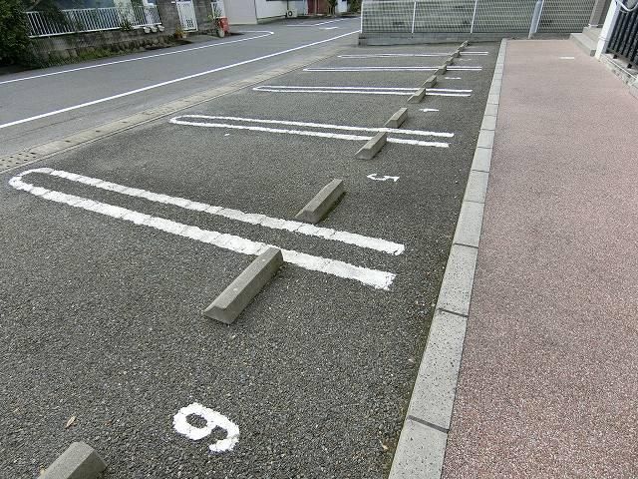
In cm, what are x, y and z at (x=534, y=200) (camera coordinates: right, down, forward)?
(200, -36, 343)

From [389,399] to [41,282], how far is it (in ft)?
8.78

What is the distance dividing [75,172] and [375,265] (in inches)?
158

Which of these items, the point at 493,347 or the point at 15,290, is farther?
the point at 15,290

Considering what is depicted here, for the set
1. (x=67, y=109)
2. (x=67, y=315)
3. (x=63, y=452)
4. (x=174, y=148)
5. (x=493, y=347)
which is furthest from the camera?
(x=67, y=109)

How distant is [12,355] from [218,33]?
75.2ft

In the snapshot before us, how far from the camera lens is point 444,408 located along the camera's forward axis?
5.87 feet

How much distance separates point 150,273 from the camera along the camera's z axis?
112 inches

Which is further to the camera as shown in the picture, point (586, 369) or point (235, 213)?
point (235, 213)

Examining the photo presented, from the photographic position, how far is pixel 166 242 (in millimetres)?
3178

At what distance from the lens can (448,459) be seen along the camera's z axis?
160cm

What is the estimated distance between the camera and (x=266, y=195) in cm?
386

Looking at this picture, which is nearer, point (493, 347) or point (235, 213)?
point (493, 347)

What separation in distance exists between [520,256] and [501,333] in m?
0.83

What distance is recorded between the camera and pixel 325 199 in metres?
3.45

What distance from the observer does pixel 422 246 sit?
2.94 m

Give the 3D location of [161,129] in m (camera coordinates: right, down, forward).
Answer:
(-2.57, -1.80, 6.05)

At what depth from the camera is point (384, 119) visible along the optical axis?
5.99 metres

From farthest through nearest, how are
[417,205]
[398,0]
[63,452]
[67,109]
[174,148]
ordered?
[398,0], [67,109], [174,148], [417,205], [63,452]

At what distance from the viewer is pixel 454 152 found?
181 inches

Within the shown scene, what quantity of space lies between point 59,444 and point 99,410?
0.20m

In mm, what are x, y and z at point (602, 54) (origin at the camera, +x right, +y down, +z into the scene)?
(6678, -4354, 8719)

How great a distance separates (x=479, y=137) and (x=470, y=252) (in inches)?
108
